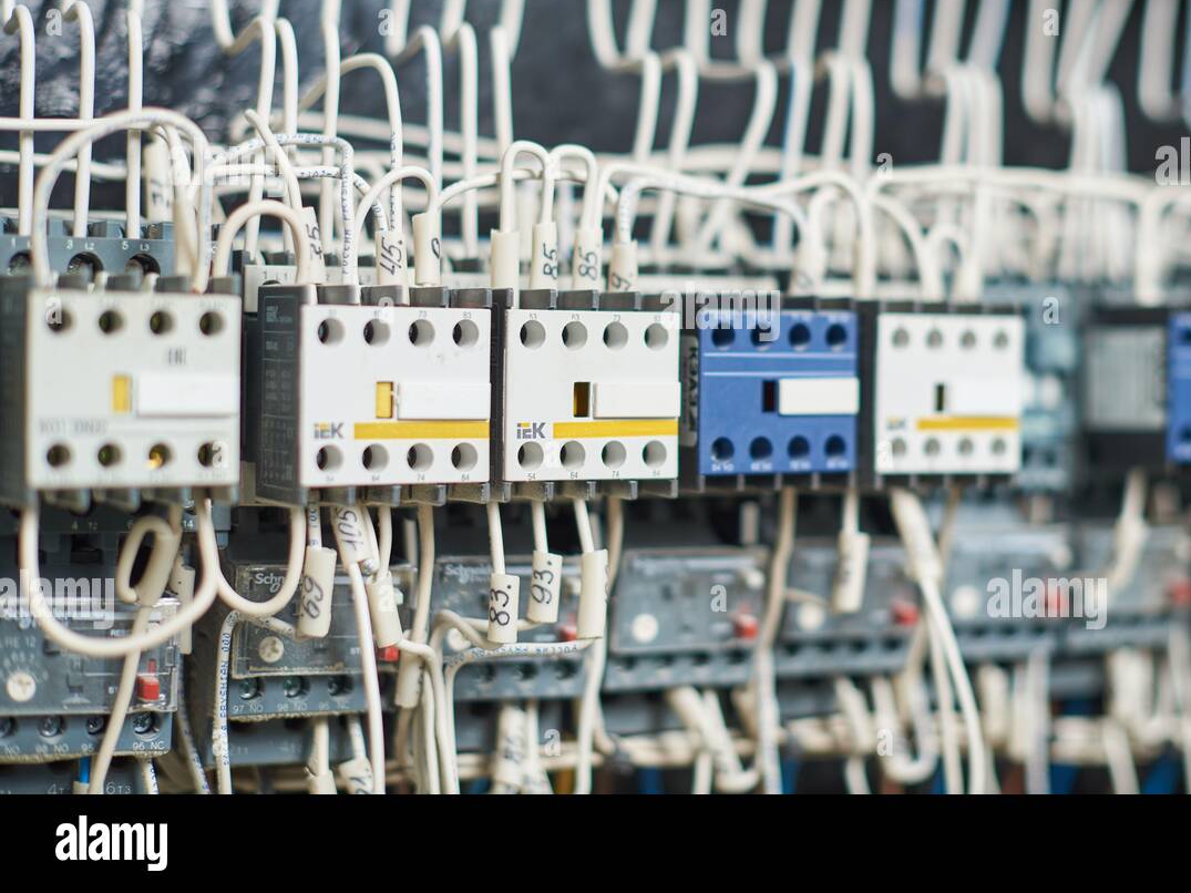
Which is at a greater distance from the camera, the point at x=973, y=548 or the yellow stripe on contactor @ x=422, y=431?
The point at x=973, y=548
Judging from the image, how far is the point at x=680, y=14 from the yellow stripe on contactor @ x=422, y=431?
16.1 cm
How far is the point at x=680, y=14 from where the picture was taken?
55.3 cm
